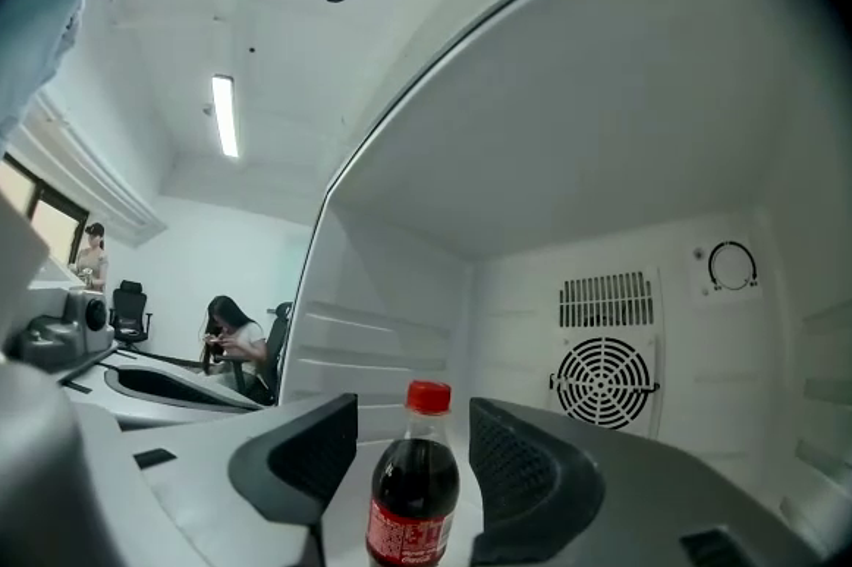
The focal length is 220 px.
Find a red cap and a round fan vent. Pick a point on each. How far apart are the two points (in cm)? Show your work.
Red cap: at (428, 397), depth ≈ 13.5 cm
Round fan vent: at (604, 384), depth ≈ 15.2 cm
Difference in the image plane ≈ 16.1 cm
Depth difference = 15.2 - 13.5 = 1.7 cm
Distance = √(difference in the image plane² + depth difference²) = √(16.1² + 1.7²) = 16.2 cm
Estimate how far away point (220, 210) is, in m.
2.706
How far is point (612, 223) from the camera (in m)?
0.149
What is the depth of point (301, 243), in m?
3.383
